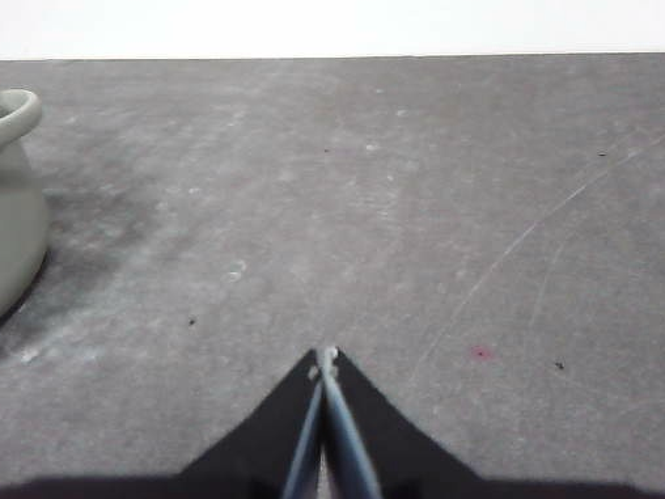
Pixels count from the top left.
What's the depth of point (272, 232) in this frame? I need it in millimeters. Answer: Roughly 407 mm from the viewpoint.
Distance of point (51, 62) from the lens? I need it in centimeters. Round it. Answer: That's 83 cm.
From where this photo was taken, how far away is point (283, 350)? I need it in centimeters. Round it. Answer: Around 31 cm.
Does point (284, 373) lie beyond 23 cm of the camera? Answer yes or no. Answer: yes
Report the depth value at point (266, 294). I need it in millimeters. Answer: Point (266, 294) sits about 348 mm away.
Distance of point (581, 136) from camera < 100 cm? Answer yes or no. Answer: yes
